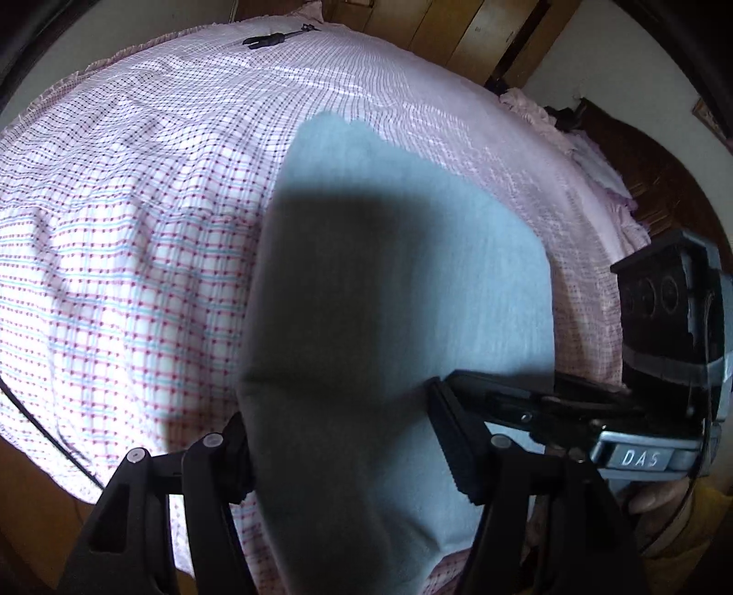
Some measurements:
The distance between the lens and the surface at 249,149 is 14.3 cm.
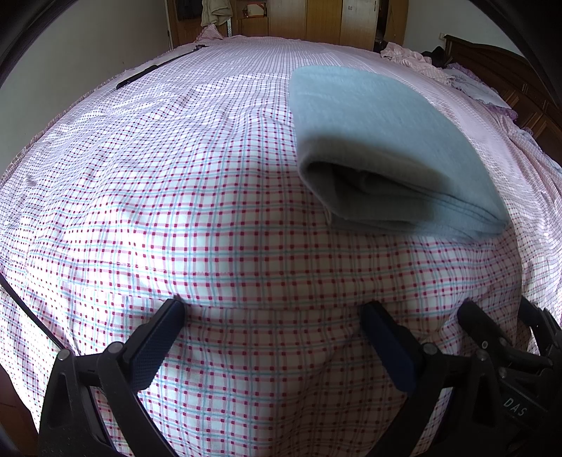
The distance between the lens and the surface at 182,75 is 30.1 cm.
